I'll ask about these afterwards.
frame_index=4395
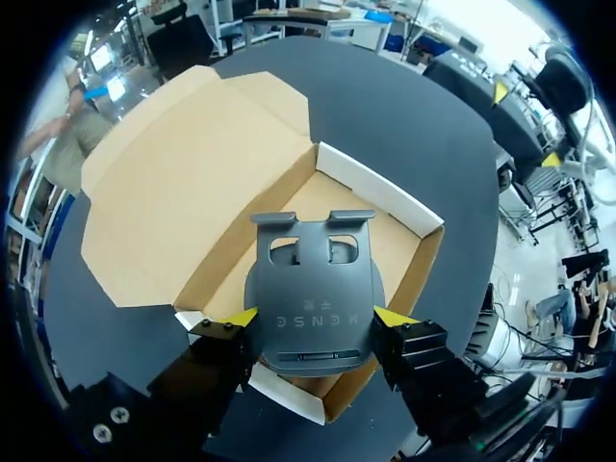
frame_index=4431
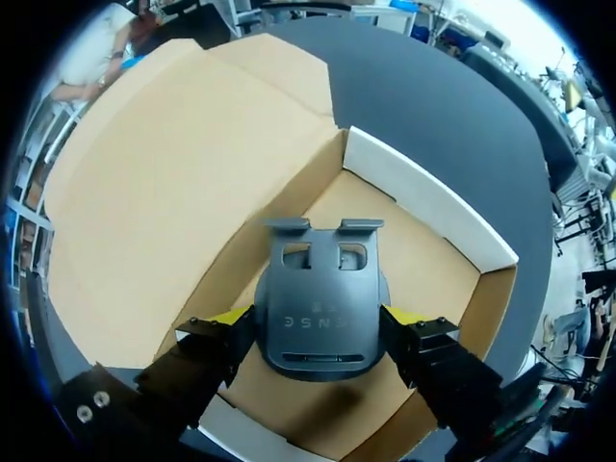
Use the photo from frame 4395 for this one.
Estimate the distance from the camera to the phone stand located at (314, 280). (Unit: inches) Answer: Depth: 4.1 inches.
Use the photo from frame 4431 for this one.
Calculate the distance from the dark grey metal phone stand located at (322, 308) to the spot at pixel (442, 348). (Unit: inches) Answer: ~2.5 inches
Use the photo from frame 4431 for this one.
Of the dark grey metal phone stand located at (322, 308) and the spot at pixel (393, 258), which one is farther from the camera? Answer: The spot at pixel (393, 258), I'd say.
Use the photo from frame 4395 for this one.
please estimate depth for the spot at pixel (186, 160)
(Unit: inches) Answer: Looks like 5.5 inches.
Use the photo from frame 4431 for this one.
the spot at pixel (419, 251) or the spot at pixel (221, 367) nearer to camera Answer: The spot at pixel (221, 367) is closer.
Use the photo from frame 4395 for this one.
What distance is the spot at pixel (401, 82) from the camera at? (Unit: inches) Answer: Depth: 13.2 inches.
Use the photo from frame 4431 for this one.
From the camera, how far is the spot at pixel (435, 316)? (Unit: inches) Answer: Somewhere near 4.6 inches.
